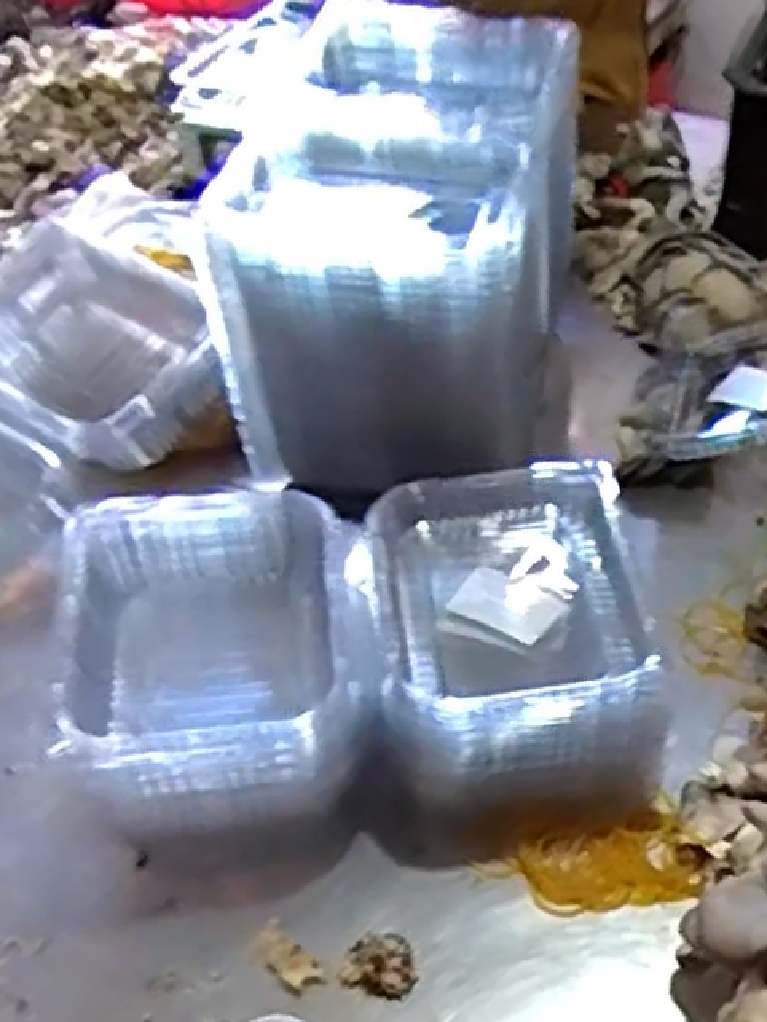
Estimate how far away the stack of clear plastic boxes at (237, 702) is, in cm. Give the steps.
Endpoints: (214, 493), (214, 863)
Real size ~ 21.7 cm
Apparent size = 863 - 493 = 370 px
Focal length ~ 1140 px
Depth = focal length * real size / apparent size = 1140 * 21.7 / 370 = 66.9 cm
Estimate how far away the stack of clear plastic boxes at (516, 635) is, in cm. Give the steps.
Endpoints: (489, 472), (489, 850)
Real size ~ 22.7 cm
Apparent size = 850 - 472 = 378 px
Depth = focal length * real size / apparent size = 1140 * 22.7 / 378 = 68.5 cm
